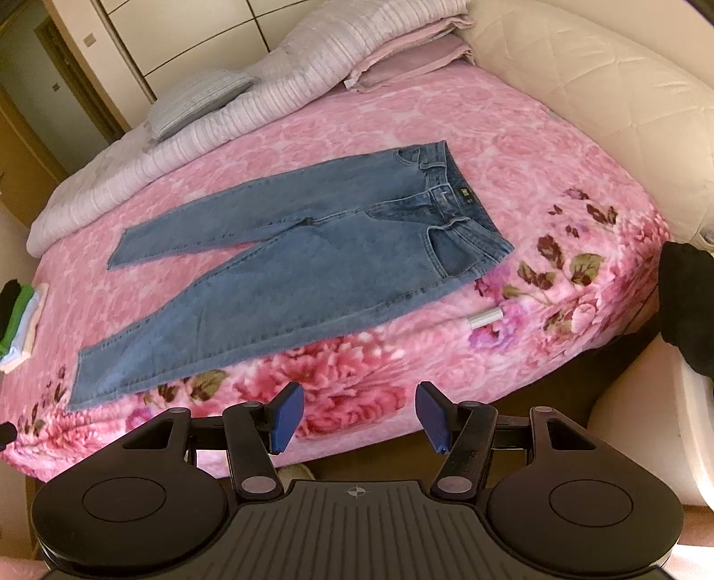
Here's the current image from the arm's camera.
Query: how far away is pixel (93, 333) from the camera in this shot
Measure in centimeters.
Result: 64.0 cm
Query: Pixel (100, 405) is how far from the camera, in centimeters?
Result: 52.0 cm
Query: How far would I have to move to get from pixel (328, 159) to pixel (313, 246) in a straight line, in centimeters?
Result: 29.4 cm
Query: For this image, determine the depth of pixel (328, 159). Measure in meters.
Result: 0.720 m
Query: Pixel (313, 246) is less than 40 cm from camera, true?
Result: no
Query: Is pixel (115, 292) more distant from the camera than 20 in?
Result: yes
